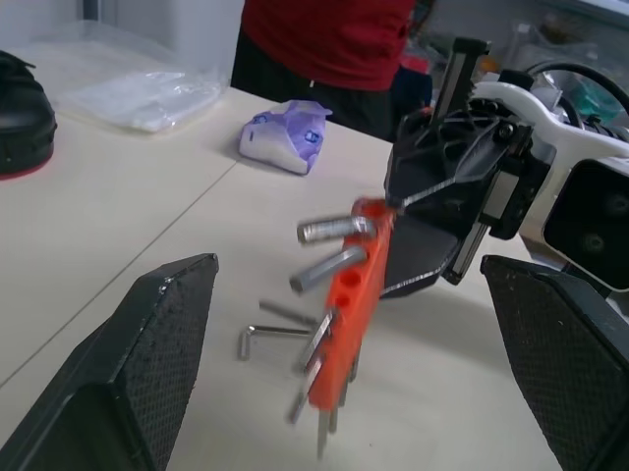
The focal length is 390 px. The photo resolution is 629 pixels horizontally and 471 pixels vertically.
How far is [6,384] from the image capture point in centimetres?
18.7

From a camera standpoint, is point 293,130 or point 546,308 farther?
point 293,130

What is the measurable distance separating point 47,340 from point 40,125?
0.634ft

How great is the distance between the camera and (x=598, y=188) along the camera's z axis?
0.459 feet

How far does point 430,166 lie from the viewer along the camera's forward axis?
10.5 cm

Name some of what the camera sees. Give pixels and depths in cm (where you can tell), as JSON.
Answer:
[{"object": "holder", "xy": [349, 315], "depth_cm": 8.7}, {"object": "loose hex key", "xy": [267, 332]}]

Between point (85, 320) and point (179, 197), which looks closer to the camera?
point (85, 320)

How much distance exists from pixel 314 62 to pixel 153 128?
48.0cm

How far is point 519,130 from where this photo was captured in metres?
0.14

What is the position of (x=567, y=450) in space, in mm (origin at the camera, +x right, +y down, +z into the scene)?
(45, 38, 68)

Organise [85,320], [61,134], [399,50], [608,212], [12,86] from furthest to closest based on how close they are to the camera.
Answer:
1. [399,50]
2. [61,134]
3. [12,86]
4. [85,320]
5. [608,212]

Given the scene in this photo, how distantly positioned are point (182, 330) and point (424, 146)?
0.08 meters

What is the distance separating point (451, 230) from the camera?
15.6cm

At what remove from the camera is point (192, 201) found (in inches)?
14.16

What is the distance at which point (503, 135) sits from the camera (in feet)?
0.45

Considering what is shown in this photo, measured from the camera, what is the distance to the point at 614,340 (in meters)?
0.06

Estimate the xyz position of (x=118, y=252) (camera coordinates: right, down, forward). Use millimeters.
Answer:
(-143, 11, 280)

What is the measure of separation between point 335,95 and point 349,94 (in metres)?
0.03
